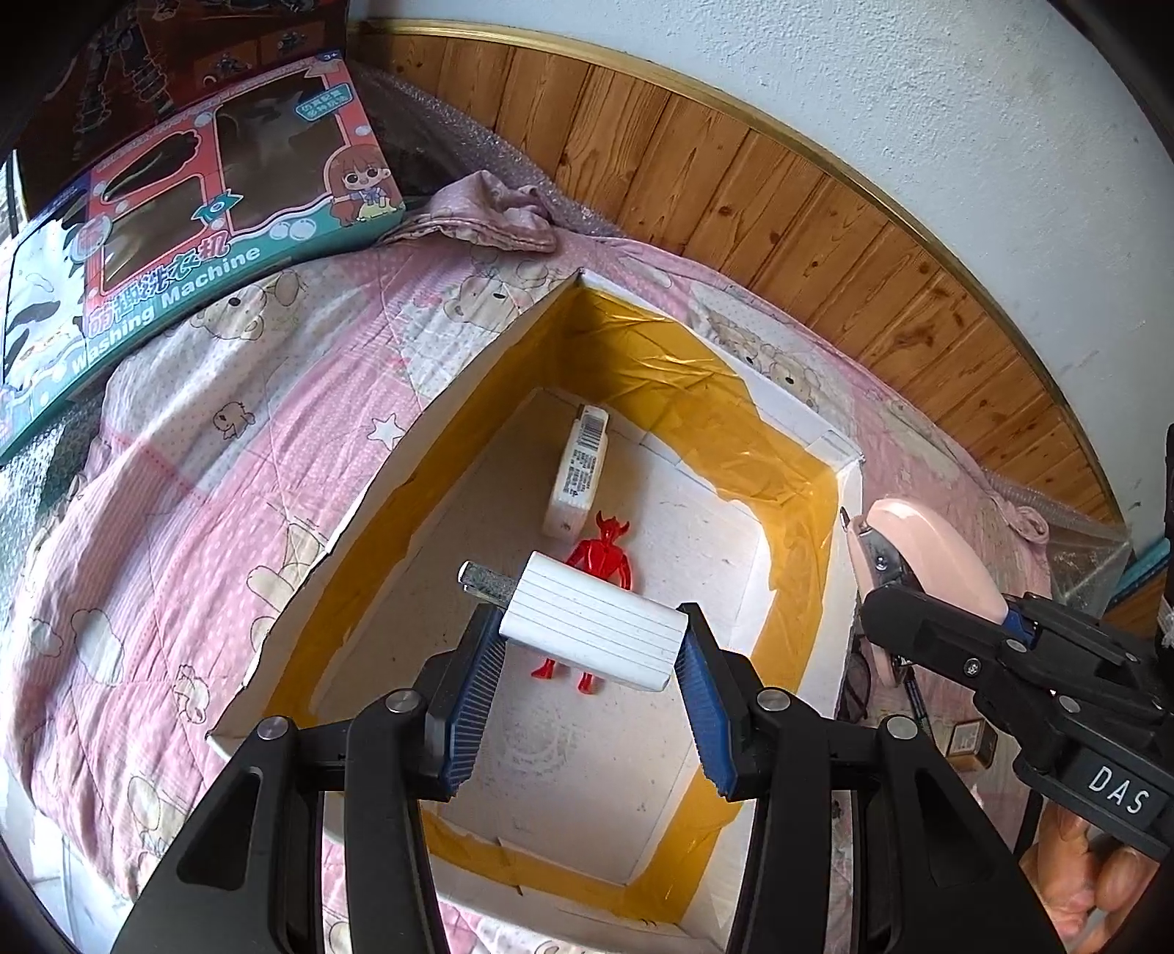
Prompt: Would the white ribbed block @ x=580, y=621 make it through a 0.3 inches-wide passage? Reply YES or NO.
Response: NO

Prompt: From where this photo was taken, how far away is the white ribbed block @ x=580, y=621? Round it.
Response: about 4 inches

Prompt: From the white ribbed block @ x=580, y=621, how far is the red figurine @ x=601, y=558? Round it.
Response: about 7 inches

